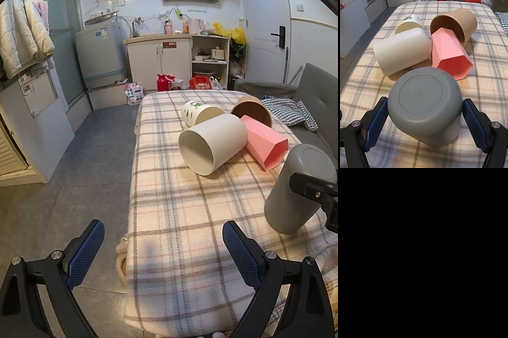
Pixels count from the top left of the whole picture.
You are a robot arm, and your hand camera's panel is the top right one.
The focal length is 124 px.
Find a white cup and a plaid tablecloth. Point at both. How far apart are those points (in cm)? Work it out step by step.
White cup: pixel (402, 54), depth ~ 21.5 cm
Plaid tablecloth: pixel (492, 76), depth ~ 22.0 cm
Offset in the image plane ~ 17.9 cm
Depth offset = 22.0 - 21.5 = 0.5 cm
Straight-line distance = sqrt(offset in the image plane**2 + depth offset**2) = sqrt(17.9**2 + 0.5**2) = 17.9 cm
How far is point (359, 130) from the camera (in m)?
0.066
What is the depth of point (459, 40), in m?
0.241
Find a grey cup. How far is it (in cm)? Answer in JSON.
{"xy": [426, 106], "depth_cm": 9.1}
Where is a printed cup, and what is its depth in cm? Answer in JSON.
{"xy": [410, 22], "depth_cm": 25.0}
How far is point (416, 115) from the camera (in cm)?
8.7
